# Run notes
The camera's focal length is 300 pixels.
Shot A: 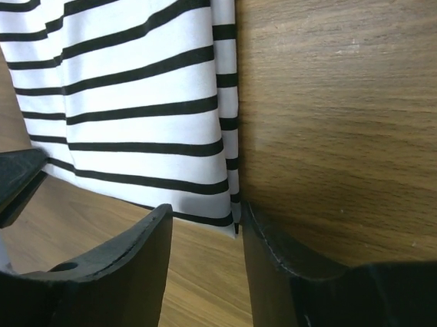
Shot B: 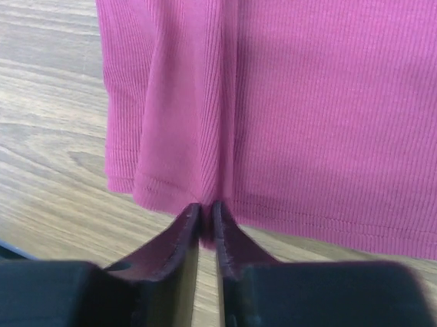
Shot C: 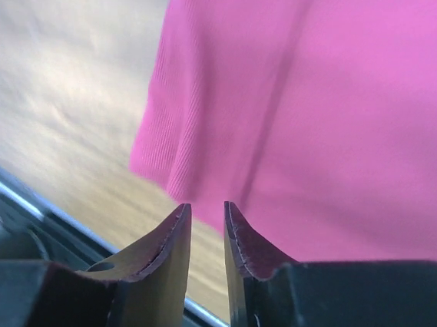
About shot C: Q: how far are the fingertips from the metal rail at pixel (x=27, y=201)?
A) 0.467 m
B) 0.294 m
B
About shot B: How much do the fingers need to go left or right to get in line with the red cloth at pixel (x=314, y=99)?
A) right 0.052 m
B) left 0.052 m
A
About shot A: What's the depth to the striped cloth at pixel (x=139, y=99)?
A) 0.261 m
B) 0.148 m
B
